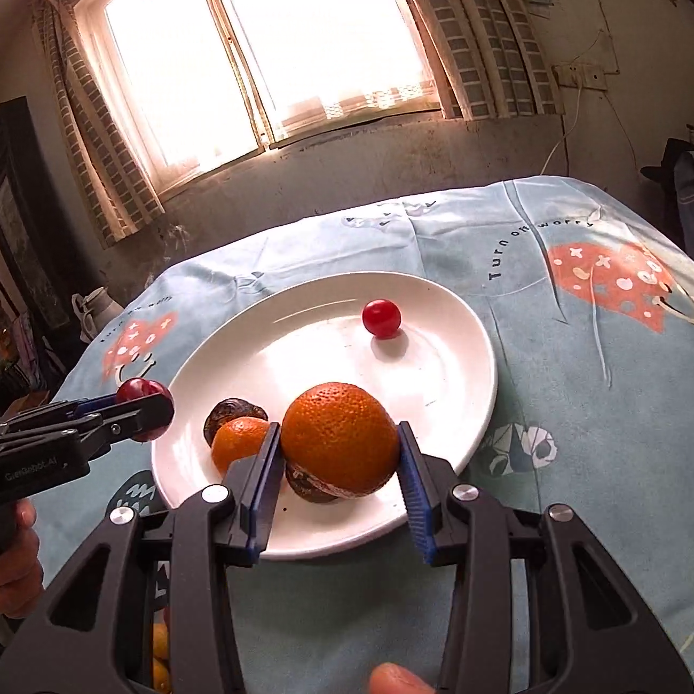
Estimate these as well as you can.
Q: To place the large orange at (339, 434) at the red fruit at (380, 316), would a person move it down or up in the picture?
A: up
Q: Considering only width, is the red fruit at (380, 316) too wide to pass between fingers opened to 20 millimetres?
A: Yes.
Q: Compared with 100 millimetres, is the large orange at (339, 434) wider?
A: No.
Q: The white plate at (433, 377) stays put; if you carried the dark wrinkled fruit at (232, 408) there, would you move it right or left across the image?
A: right
